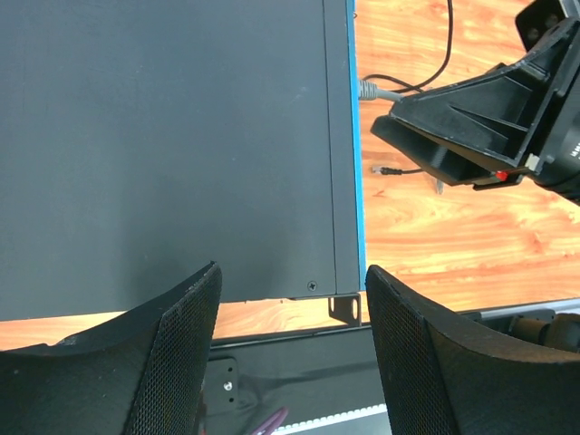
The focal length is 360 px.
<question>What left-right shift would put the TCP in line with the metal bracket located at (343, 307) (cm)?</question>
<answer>right 3.0</answer>
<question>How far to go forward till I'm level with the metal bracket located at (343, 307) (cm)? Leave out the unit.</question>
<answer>1.9</answer>
